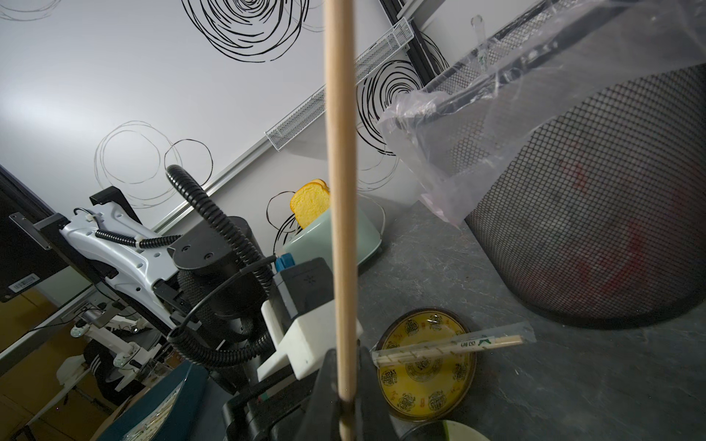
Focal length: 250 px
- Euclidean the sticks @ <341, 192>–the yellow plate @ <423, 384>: 34.9 cm
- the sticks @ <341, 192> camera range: 4.7 cm
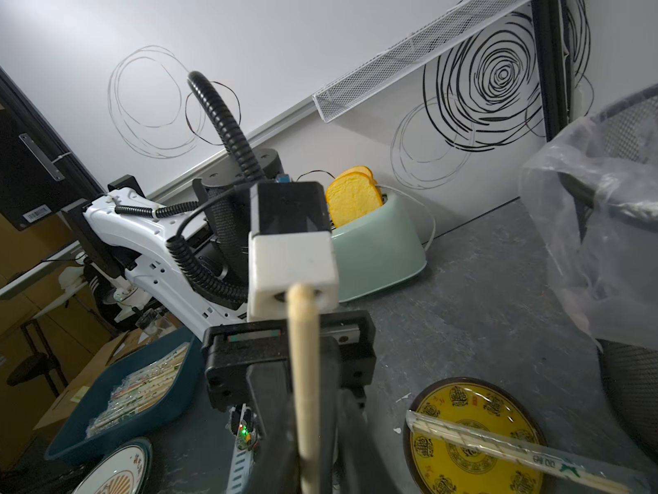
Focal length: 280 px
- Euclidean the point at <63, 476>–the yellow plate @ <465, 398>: 82.2 cm
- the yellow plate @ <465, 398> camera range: 37.0 cm
